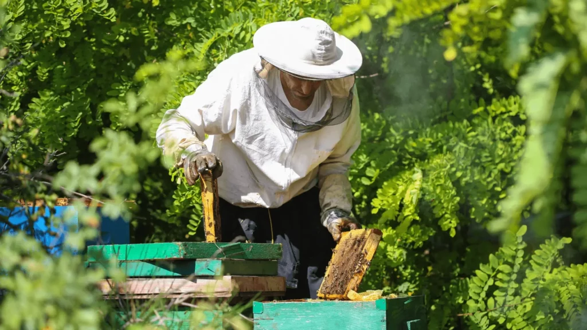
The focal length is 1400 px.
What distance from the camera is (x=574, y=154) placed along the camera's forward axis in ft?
6.96

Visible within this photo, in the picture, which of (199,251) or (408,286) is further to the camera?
(408,286)

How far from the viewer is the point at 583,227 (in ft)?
7.21

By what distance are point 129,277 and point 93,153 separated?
401 cm

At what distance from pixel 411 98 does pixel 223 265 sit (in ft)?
13.2

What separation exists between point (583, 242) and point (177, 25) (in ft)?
19.5

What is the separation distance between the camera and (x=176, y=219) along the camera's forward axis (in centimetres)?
802

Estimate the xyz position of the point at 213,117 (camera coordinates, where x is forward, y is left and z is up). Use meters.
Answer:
(5.41, 0.31, 0.19)

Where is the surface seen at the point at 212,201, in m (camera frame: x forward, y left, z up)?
(4.95, 0.29, -0.13)

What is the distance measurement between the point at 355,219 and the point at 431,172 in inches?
58.1

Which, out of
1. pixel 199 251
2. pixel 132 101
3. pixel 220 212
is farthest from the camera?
pixel 220 212

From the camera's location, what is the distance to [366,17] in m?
3.35

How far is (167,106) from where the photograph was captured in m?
6.77

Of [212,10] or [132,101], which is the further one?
[212,10]

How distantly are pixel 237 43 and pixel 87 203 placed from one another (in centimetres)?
141

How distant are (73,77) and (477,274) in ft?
8.46

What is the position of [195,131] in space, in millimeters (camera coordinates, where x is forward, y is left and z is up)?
(5500, 384, 132)

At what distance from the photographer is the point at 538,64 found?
195 centimetres

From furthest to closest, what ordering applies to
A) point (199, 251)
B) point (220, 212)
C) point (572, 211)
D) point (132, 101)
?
1. point (572, 211)
2. point (220, 212)
3. point (199, 251)
4. point (132, 101)

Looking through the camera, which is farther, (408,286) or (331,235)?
(408,286)

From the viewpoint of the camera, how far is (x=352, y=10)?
321cm

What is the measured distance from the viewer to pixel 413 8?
313cm

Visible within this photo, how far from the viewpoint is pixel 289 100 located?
219 inches
